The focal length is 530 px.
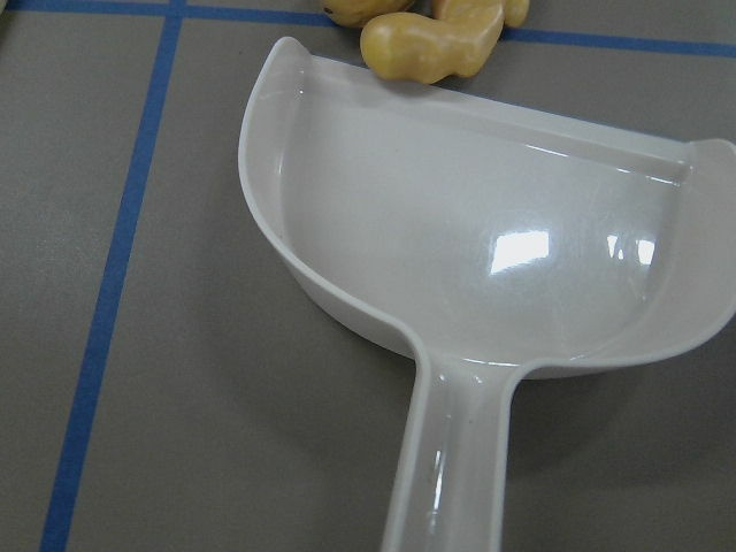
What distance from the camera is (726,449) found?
0.232m

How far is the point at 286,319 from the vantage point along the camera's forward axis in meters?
0.244

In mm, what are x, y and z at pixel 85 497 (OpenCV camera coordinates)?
(-112, 87, 212)

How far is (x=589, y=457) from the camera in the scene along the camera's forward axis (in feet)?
0.747

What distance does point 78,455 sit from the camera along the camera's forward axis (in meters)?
0.218

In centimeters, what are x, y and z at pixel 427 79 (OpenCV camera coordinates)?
(3.1, -10.7, 28.7)

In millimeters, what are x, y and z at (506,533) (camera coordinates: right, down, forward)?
(56, 102, 215)

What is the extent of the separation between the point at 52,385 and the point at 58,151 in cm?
12.1

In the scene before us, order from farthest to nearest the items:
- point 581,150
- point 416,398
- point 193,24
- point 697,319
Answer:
point 193,24
point 581,150
point 697,319
point 416,398

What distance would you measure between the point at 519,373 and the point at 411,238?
0.339 ft

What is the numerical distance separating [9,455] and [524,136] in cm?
28.3

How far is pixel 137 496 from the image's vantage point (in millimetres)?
213

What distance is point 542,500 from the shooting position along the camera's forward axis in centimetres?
22.0

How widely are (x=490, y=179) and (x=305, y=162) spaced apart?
96 millimetres

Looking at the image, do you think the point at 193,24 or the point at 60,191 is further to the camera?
the point at 193,24

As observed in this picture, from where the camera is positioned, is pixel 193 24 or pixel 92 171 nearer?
pixel 92 171

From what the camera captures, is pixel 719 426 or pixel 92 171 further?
pixel 92 171

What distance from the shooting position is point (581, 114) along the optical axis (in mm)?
297

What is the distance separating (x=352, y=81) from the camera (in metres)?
0.295

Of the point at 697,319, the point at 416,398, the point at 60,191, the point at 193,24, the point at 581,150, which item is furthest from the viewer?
the point at 193,24

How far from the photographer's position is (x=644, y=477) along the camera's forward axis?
226mm

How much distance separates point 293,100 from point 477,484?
0.214m

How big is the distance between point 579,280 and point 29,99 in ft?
0.977
